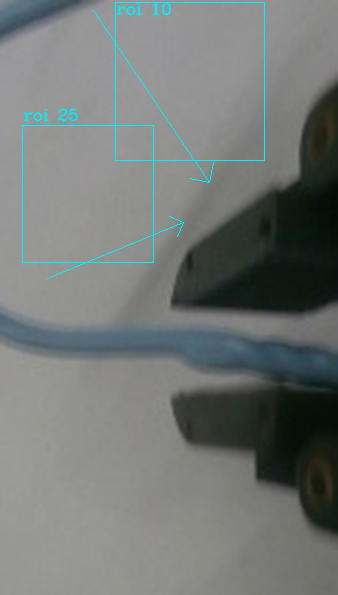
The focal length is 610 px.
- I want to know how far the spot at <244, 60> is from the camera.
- 146 mm
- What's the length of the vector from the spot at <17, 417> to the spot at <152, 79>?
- 93 mm
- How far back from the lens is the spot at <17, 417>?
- 167 mm
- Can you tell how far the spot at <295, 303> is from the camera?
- 93 mm
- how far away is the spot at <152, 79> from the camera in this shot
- 155 mm
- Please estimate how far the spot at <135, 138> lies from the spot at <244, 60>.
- 31 mm
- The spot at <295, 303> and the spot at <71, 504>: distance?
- 96 mm
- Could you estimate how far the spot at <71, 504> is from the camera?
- 158 mm
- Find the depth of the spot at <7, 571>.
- 166 mm
